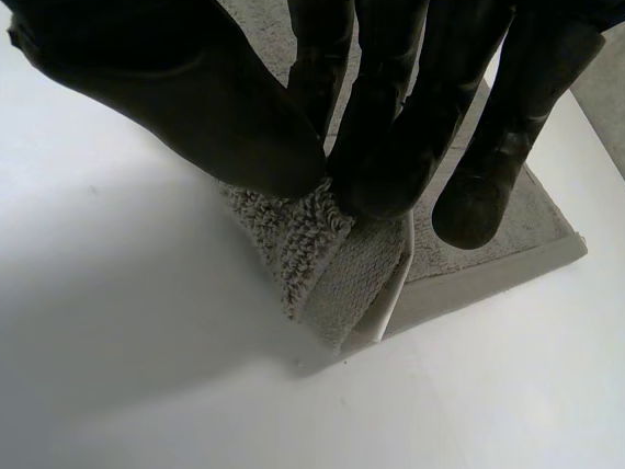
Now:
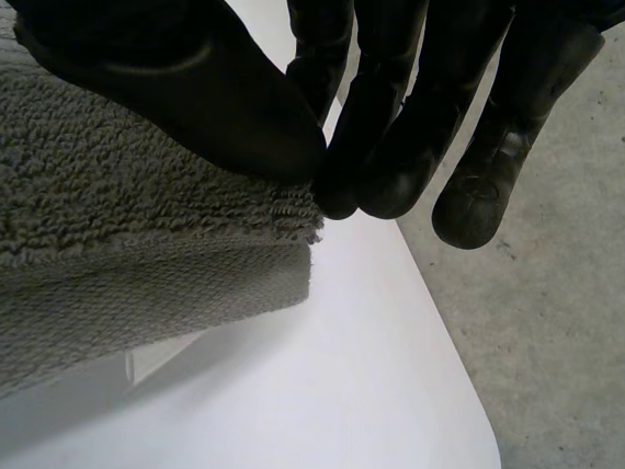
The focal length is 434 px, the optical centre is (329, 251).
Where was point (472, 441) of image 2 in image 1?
out of view
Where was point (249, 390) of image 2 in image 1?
[612, 420]
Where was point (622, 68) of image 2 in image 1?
out of view
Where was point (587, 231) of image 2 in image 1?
out of view
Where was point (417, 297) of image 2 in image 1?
out of view
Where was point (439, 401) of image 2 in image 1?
out of view
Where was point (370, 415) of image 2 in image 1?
out of view
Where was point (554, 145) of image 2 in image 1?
out of view
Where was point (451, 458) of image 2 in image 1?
out of view
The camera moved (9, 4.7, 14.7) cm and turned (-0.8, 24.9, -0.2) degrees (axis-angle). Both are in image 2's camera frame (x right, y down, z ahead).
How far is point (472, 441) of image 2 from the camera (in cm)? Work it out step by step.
In image 1: out of view, so can't triangulate
Depth by eye ≈ 46.2 cm
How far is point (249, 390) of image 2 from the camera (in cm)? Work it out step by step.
In image 1: (612, 420)
Lens distortion: small
With the camera's turn undone = (612, 420) rotated by (0.8, -24.9, 0.2) degrees = (390, 388)
Disparity in x = 390 − 249 = 141 px
Pixels from centre = 390 − 329 = 61 px
Depth = (focal length × move right − pixels from centre × move ahead) ÷ disparity = (434 × 9 − 61 × 14.7) ÷ 141 = (3906 − 896.7) ÷ 141 = 3009.3 ÷ 141 = 21.3 cm
